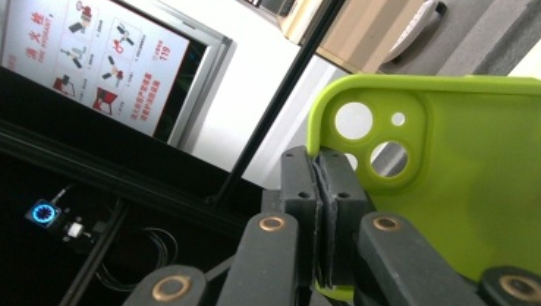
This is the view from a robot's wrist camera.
range to the green case at (481, 183)	0.3 ft.
the spot at pixel (304, 139) depth value	4.8 ft.
viewer distance to the spot at pixel (166, 37)	4.0 ft.
d(the spot at pixel (254, 9), the green case at (481, 183))	5.2 ft.
depth of the spot at pixel (216, 142)	4.8 ft.
real distance the spot at pixel (343, 237) to the spot at pixel (216, 142)	4.6 ft.
nearer of the spot at pixel (343, 237) and the spot at pixel (200, 38)	The spot at pixel (343, 237).
